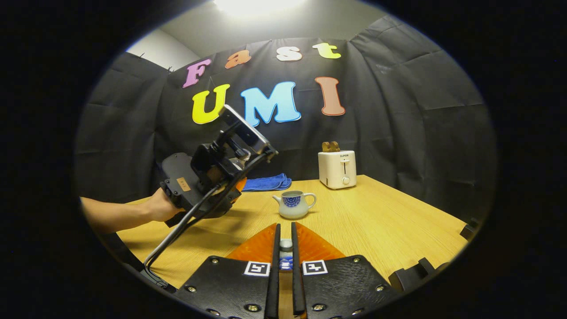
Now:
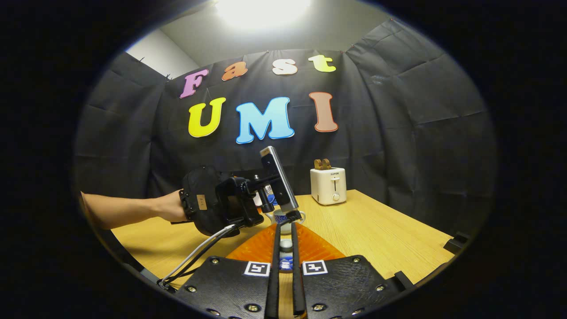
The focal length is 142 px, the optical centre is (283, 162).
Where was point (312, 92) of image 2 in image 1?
[317, 77]
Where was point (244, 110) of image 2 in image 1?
[249, 95]
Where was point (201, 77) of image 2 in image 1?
[204, 66]
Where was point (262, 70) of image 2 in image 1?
[266, 57]
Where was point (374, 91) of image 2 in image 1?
[380, 78]
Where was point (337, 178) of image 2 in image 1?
[347, 160]
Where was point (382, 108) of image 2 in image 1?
[389, 94]
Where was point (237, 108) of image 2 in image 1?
[242, 93]
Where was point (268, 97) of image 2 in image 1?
[273, 82]
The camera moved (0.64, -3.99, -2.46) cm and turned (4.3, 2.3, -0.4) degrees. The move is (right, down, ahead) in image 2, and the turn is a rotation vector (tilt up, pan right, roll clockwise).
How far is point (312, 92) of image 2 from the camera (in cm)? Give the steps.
Match in image 1: (317, 77)
Lens distortion: too large to triangulate
Depth ≈ 82.4 cm
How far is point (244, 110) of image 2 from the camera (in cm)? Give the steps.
Match in image 1: (249, 95)
Lens distortion: too large to triangulate
Depth ≈ 82.9 cm
